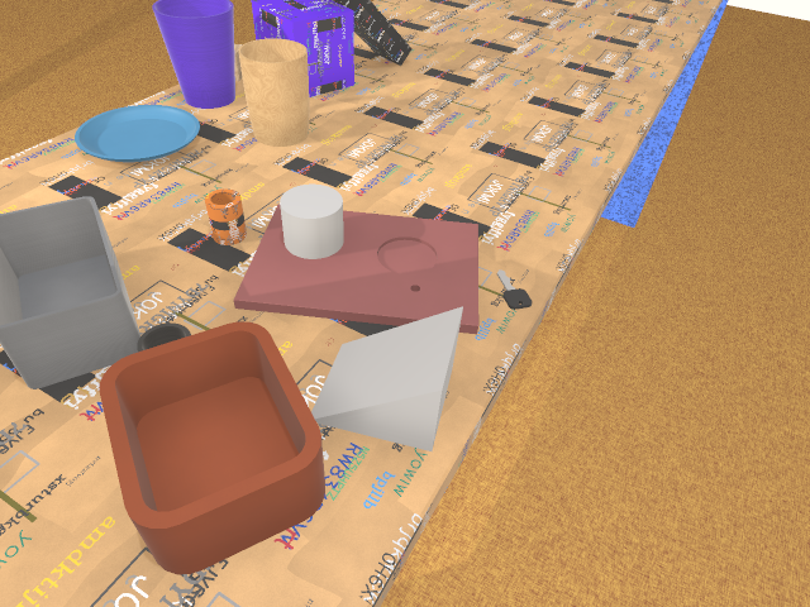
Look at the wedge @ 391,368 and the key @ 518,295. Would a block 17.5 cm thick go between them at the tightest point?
No
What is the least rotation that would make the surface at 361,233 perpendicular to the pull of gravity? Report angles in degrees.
0°
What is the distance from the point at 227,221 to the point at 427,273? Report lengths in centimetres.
18.3 cm
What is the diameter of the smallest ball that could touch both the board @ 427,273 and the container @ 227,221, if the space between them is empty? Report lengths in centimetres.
1.9 cm
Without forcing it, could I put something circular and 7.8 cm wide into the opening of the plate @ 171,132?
Yes
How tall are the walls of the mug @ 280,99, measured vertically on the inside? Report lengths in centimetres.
8.8 cm
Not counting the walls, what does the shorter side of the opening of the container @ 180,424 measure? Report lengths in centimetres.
8.5 cm
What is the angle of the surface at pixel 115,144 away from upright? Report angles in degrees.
90°
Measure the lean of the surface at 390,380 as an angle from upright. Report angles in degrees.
53°
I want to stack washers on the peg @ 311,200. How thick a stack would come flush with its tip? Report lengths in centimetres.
4.3 cm
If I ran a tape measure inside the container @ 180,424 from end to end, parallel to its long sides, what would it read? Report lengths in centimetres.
10.4 cm
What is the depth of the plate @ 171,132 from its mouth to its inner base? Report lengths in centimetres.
1.0 cm
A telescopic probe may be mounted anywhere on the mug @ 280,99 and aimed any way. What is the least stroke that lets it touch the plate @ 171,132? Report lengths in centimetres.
5.8 cm
